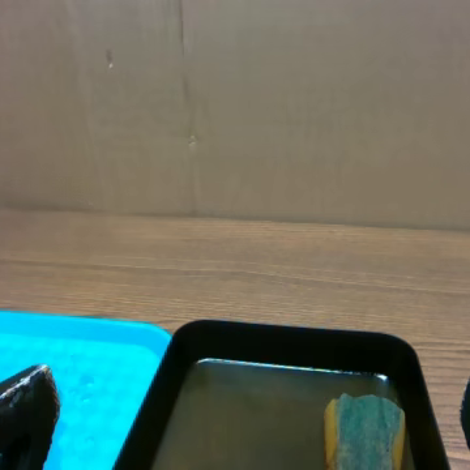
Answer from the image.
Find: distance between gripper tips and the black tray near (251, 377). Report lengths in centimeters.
26.6
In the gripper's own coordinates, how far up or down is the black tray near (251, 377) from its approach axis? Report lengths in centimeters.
down by 18.1
